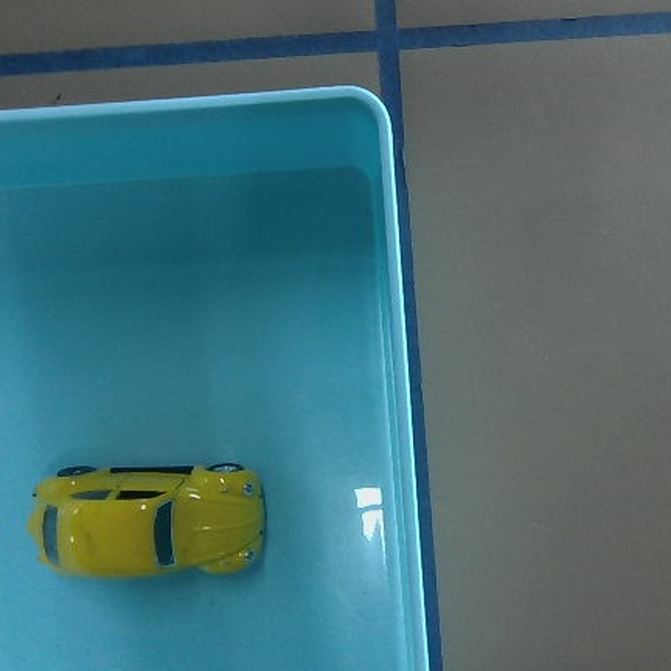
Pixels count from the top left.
- true length of the yellow beetle toy car at pixel column 149, row 521: 10.4 centimeters
- the yellow beetle toy car at pixel column 149, row 521 width: 5.0 centimeters
